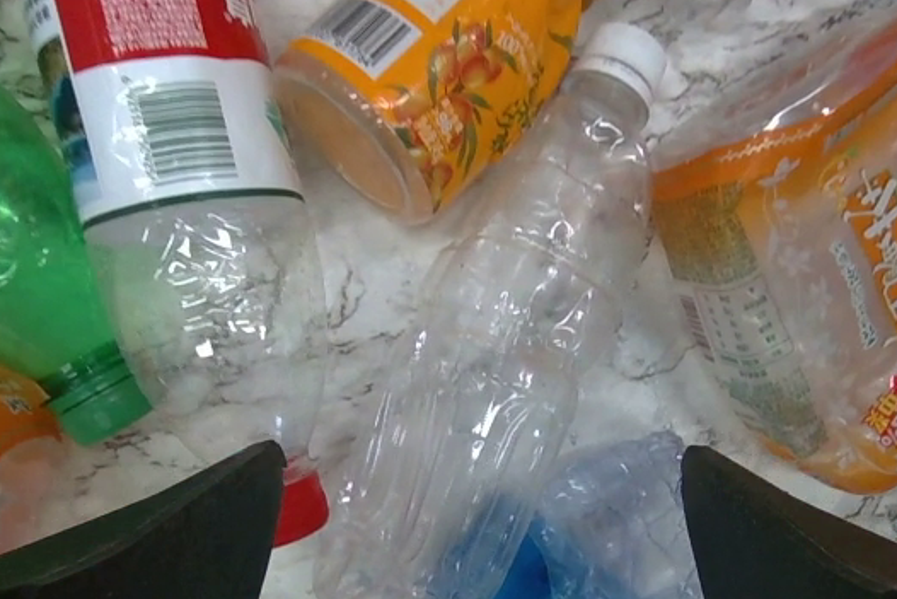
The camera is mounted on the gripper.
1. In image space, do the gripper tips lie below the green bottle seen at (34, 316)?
yes
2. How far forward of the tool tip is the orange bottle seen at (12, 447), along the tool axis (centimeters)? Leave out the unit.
2.4
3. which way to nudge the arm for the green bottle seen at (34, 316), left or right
left
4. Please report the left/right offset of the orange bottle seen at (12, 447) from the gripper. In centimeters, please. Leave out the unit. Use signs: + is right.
-13.6
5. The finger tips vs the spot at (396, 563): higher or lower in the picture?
higher
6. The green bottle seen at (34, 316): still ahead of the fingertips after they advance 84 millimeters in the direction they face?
no
